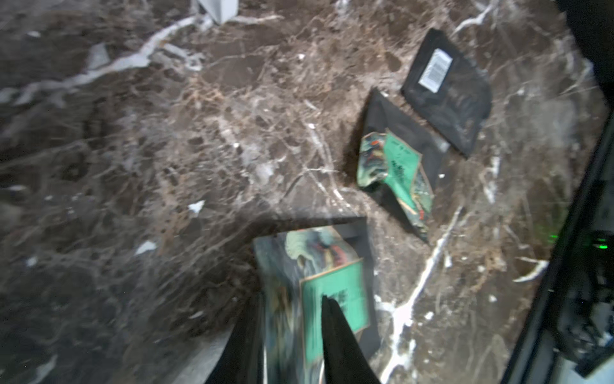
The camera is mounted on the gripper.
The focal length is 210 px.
Between pixel (452, 302) and pixel (117, 26), the one closer to the camera is pixel (117, 26).
From the look of it, pixel (185, 114) is 11.7 cm from the camera.
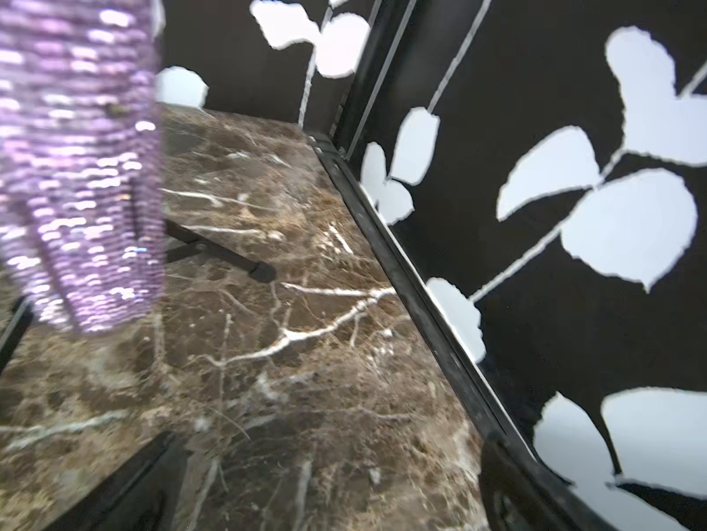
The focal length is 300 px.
Between pixel (626, 22) and pixel (211, 374), the one closer to the camera is pixel (211, 374).
From the look of it, pixel (568, 394) is 29.7 cm from the camera.
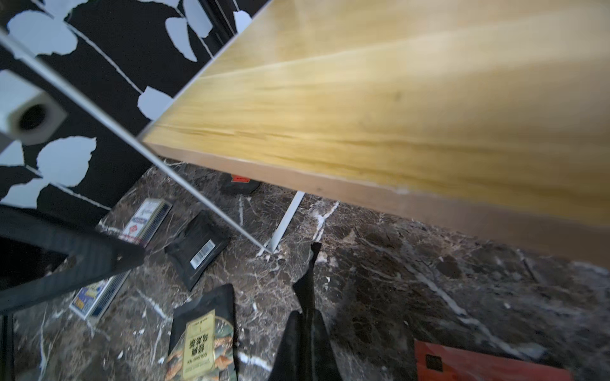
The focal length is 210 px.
Between pixel (401, 234) and pixel (154, 344), the one closer to the camera is pixel (401, 234).
From the look of it, pixel (452, 250) is 18.0 cm from the camera.
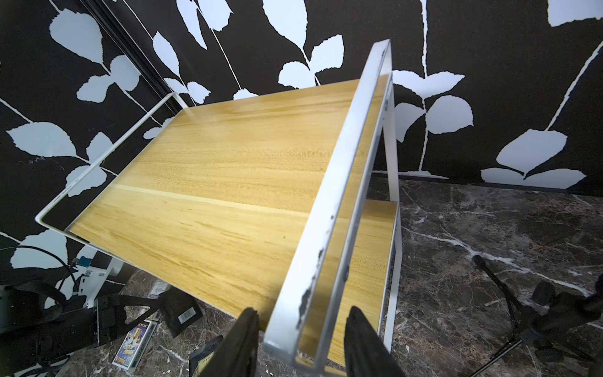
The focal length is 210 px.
Between pixel (380, 118) and pixel (536, 188), the one closer to the camera is pixel (380, 118).
From the look of it, pixel (502, 279) is 33.9 cm from the camera.
